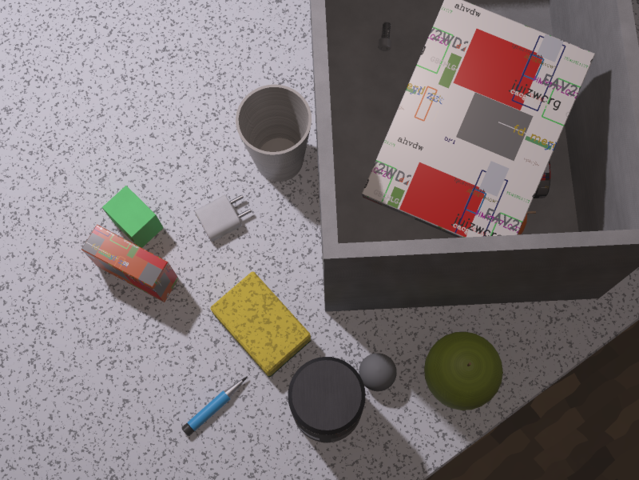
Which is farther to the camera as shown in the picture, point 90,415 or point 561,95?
point 90,415

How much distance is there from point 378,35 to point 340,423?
0.479 metres

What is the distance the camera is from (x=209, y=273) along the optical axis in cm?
102.1

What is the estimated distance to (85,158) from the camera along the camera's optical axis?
106.2cm

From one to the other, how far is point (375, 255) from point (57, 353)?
1.323 feet

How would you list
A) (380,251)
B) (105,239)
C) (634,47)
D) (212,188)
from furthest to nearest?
(212,188) > (105,239) > (634,47) > (380,251)

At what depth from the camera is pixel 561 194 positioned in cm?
103.9

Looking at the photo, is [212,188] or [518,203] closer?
[518,203]

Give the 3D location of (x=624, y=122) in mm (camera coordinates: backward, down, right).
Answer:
(-861, -110, 284)

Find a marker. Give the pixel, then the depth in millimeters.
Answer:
(211, 408), 967 millimeters

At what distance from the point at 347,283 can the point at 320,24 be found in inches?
9.67

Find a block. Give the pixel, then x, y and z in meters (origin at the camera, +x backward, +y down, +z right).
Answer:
(132, 217), at (-0.990, -0.024, -0.200)

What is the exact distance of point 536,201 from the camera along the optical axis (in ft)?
3.404

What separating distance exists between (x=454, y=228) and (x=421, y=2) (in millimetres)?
358

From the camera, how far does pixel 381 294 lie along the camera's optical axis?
937mm

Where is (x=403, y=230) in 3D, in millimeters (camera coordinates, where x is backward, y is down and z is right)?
(-1030, -10, 94)

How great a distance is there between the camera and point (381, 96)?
1.076 metres

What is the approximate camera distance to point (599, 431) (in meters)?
1.625

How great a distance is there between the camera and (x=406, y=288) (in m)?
0.918
